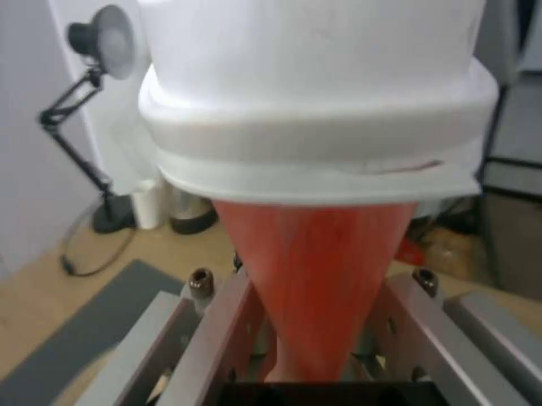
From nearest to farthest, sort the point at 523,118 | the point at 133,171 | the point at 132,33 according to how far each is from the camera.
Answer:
the point at 132,33
the point at 133,171
the point at 523,118

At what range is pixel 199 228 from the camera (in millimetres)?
809

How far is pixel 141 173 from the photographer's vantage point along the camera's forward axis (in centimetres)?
96.0

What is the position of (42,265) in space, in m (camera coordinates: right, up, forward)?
(-0.610, -0.128, 0.709)

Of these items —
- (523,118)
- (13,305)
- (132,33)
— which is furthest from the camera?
(523,118)

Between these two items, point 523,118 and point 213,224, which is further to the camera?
point 523,118

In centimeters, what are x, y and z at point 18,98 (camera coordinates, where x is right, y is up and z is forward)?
(-87.1, 26.6, 91.8)

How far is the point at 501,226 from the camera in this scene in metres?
2.036

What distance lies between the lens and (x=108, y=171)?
3.475ft

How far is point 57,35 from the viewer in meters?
0.962

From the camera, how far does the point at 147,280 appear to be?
26.26 inches

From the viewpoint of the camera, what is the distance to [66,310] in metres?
0.602

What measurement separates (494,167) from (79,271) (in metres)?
2.956

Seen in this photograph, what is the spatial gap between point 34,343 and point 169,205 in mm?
359

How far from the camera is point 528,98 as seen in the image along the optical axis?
2.017 meters

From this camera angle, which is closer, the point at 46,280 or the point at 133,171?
the point at 46,280

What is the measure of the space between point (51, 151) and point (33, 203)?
164mm

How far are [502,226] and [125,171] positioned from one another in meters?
2.552

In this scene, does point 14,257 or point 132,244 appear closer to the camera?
point 132,244

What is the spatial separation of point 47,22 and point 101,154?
14.69 inches

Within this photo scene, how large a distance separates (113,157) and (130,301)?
56.2 cm

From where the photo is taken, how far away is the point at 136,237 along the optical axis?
0.787 meters

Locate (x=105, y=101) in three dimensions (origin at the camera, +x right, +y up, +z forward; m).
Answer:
(-0.567, 0.257, 0.916)
